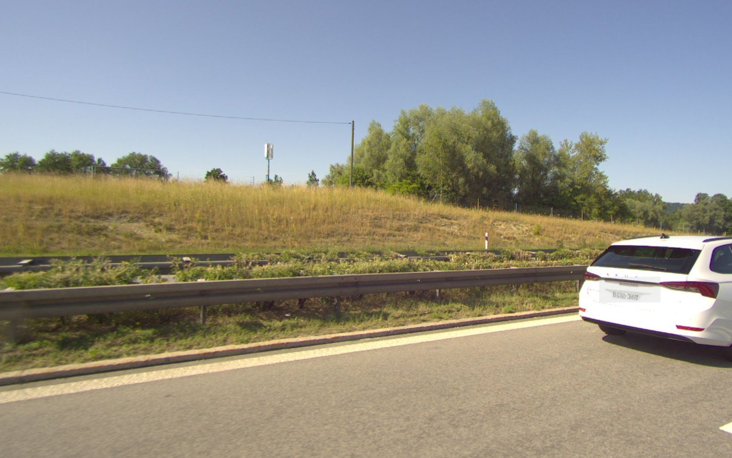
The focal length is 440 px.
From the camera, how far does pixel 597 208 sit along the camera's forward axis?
66310 mm

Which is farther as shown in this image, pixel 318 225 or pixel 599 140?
pixel 599 140

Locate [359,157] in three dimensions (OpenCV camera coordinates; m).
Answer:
(-0.79, -9.19, 58.25)

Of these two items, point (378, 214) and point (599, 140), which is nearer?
point (378, 214)

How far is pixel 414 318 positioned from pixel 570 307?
3236mm

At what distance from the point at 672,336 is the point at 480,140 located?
168ft

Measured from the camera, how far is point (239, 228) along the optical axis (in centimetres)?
2490

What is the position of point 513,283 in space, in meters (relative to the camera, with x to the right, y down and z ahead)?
(1.36, 0.48, 3.97)

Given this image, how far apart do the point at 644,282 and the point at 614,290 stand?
54 centimetres

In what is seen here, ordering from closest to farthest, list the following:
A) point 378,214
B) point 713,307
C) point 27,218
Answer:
point 713,307
point 27,218
point 378,214

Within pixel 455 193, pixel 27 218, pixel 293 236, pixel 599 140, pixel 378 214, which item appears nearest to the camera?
pixel 27 218

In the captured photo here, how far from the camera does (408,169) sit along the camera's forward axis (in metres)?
52.5

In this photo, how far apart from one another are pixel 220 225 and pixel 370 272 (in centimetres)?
1972

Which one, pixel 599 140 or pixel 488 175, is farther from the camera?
pixel 599 140

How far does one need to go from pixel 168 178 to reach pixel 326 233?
1195 centimetres

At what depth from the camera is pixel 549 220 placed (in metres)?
40.8

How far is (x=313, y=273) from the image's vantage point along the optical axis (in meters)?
6.51

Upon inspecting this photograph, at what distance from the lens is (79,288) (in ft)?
16.1

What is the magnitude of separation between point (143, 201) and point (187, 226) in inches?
123

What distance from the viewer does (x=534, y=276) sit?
12.7ft

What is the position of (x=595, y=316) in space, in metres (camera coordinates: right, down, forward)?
(1.99, 0.72, 3.75)

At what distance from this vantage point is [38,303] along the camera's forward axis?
479 cm

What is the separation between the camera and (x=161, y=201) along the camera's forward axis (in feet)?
82.3
